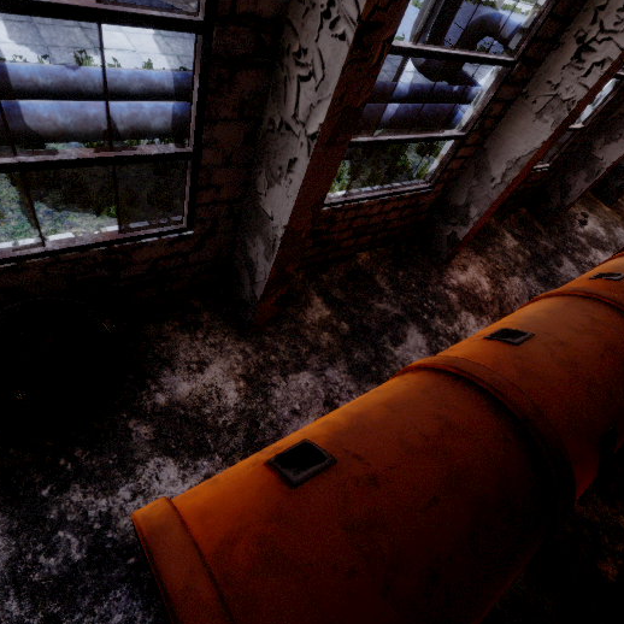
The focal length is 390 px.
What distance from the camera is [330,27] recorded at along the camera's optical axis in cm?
286

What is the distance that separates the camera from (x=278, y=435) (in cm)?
488

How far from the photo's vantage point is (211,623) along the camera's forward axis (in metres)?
1.91

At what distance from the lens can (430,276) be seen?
7.81 m

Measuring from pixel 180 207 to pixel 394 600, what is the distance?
6.59 m

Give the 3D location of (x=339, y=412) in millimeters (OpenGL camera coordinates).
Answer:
(251, -940, -3559)

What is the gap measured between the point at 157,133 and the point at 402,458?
21.8 feet

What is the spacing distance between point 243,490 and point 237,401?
2.39 metres

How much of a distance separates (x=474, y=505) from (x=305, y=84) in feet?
11.6

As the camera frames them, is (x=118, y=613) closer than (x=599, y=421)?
Yes

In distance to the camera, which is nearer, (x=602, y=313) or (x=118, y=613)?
(x=118, y=613)

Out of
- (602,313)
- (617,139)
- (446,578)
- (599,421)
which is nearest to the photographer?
(446,578)

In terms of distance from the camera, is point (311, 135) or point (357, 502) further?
point (311, 135)

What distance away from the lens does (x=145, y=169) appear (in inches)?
297

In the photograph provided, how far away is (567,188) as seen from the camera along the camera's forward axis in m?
9.86

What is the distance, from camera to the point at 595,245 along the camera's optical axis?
35.9ft

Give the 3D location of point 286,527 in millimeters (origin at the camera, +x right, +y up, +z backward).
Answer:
(-162, -1348, -2372)

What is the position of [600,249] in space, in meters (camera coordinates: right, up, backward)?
(8.05, 1.72, -10.87)

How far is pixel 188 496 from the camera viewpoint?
2753mm

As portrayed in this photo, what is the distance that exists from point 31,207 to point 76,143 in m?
1.90

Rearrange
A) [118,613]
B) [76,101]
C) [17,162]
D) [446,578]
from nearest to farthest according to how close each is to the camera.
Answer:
[446,578]
[17,162]
[118,613]
[76,101]

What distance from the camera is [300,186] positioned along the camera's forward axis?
366cm

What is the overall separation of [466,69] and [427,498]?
2122 cm
